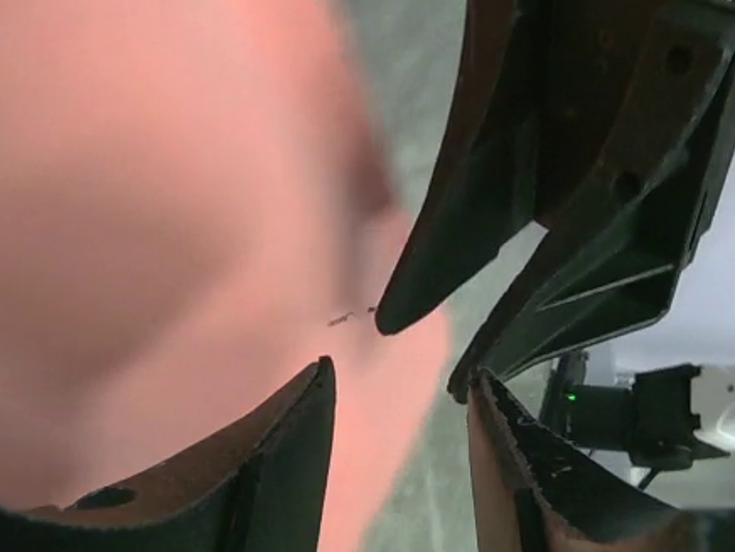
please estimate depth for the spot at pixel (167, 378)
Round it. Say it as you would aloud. nine inches
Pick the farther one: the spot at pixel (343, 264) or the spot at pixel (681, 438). the spot at pixel (681, 438)
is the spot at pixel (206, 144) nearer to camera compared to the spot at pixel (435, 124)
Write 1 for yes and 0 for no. 1
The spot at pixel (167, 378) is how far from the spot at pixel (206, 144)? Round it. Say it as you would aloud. three inches
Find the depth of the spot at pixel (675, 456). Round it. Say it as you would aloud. twenty-one inches
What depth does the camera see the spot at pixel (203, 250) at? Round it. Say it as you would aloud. nine inches
